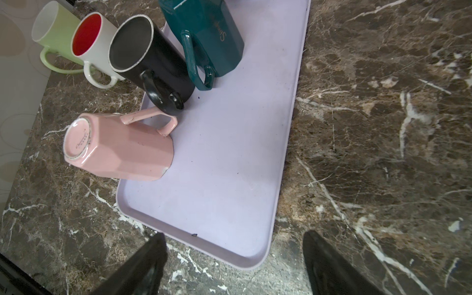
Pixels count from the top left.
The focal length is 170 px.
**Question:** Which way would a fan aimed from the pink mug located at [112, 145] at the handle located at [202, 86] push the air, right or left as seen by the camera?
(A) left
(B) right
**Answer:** B

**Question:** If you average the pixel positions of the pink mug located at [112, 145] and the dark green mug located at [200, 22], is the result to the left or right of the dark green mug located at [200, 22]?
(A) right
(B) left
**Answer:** B

